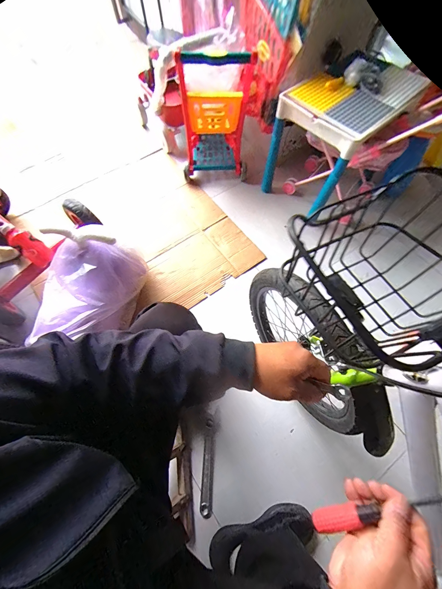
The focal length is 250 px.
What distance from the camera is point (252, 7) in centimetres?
87.3

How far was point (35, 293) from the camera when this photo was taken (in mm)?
1016

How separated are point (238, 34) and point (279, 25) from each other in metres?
0.193

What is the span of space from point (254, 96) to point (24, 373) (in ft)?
4.128

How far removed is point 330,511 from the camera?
13.04 inches

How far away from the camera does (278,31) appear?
0.821 m

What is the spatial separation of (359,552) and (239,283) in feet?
2.669

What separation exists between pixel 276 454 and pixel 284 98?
1162 mm

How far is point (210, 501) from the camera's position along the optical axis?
0.704m

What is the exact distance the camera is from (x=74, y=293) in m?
0.748

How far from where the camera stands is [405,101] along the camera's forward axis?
817 millimetres

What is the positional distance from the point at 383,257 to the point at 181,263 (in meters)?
0.799

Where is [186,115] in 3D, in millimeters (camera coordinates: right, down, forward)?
(-144, -747, 1035)

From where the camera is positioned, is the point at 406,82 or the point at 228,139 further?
the point at 228,139

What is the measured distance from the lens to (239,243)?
3.528ft

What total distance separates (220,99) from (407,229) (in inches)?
34.42

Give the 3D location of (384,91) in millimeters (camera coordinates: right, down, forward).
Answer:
(545, -678, 826)

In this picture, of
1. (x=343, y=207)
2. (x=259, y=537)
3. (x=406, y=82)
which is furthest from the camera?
(x=406, y=82)

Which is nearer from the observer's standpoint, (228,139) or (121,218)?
(228,139)

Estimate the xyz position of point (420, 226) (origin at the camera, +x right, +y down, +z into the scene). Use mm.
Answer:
(685, -233, 851)

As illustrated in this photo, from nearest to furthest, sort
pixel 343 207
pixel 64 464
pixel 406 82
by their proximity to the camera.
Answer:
pixel 64 464 < pixel 343 207 < pixel 406 82

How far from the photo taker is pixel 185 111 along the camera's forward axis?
3.268 ft

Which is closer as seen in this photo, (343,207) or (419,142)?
(343,207)
